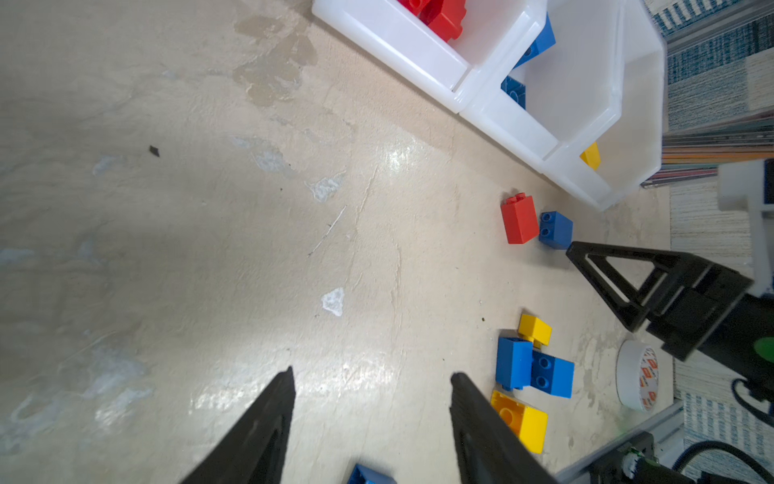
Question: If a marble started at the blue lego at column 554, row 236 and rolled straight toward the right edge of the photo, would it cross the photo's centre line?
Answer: no

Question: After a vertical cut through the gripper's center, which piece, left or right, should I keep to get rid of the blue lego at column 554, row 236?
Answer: left

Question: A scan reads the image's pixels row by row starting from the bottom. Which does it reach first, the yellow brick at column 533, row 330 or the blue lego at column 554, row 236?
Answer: the yellow brick

